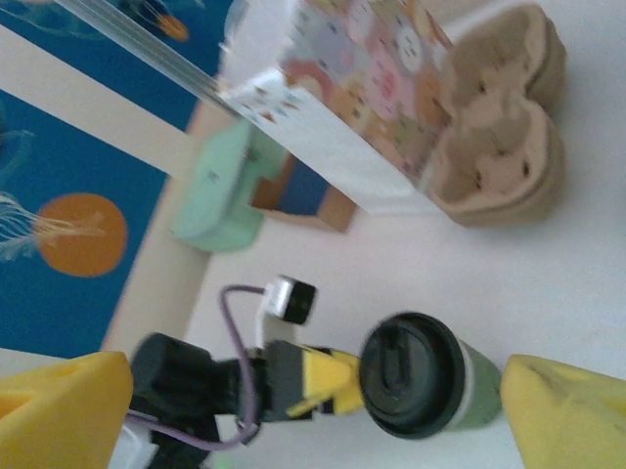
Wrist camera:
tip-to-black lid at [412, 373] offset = right: 2.6 inches, then down: 5.1 inches, then forward: 4.8 inches
